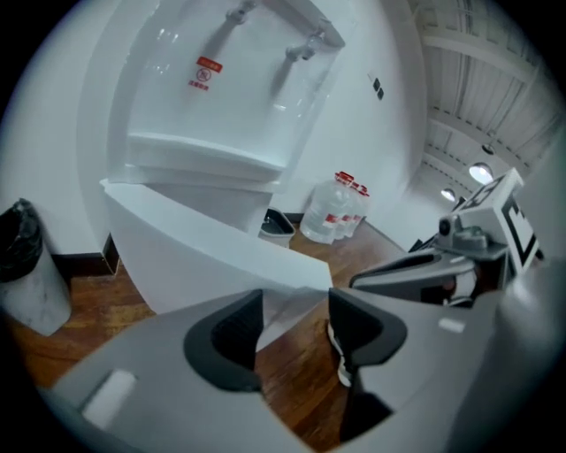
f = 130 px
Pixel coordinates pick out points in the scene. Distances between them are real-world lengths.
| straight-line distance point (x=361, y=277) to point (x=215, y=164) | 19.6cm |
| point (x=218, y=186) z-depth | 17.5cm |
| point (x=197, y=165) depth estimate | 13.2cm |
| depth to point (x=215, y=164) | 14.1cm |
